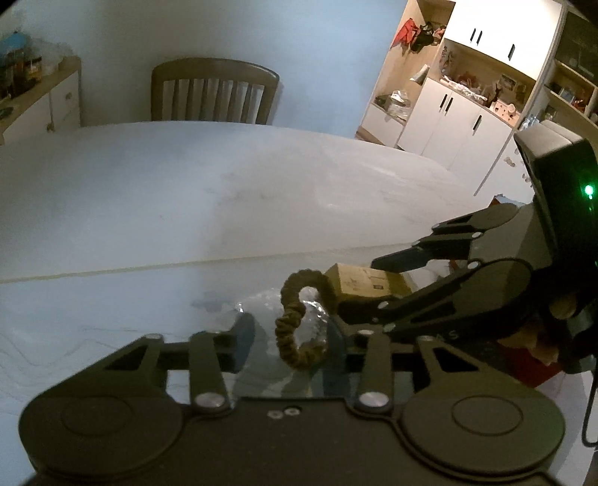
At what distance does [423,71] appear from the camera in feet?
6.456

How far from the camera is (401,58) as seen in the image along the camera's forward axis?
2.295m

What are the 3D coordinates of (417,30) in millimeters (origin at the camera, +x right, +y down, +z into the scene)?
(1302, -2380, 2011)

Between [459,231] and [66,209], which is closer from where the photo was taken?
[459,231]

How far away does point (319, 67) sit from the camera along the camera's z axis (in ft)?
3.220

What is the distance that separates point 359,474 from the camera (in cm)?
3.8

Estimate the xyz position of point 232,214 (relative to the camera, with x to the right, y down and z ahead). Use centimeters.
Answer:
(-6.3, -4.1, 27.5)

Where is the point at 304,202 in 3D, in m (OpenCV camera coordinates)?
(0.011, -0.062, 0.323)

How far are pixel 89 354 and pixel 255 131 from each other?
0.403m

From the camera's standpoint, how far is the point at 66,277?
171mm

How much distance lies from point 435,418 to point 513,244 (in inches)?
5.09

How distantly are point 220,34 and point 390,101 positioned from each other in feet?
7.390

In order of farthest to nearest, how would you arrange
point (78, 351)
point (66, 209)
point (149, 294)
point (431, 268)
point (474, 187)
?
1. point (474, 187)
2. point (431, 268)
3. point (66, 209)
4. point (149, 294)
5. point (78, 351)

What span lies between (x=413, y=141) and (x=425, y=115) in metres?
0.282

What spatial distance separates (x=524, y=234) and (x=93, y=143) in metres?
0.487

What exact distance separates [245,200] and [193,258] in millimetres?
99

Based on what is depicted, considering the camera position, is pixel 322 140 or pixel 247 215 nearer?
pixel 247 215

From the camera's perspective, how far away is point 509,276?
0.362ft

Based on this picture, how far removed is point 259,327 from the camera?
197 millimetres

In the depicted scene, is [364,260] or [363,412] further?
[364,260]

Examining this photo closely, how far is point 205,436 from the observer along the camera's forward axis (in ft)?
0.156

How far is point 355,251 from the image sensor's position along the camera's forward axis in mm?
287

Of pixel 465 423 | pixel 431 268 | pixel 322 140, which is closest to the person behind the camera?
pixel 465 423
